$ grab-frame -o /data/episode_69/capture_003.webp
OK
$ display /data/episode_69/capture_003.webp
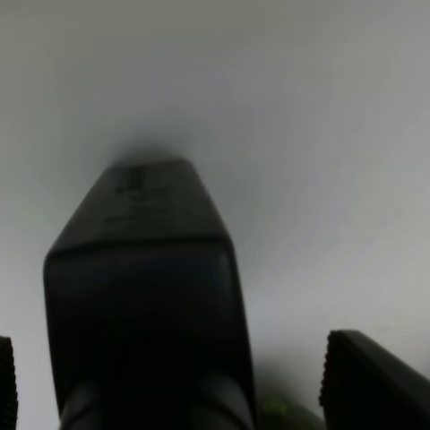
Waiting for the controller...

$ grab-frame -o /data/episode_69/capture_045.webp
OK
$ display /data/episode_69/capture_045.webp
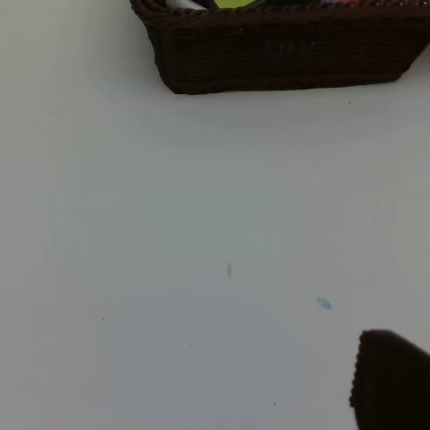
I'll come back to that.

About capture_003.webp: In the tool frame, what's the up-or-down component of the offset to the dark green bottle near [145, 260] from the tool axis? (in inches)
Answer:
1.4 in up.
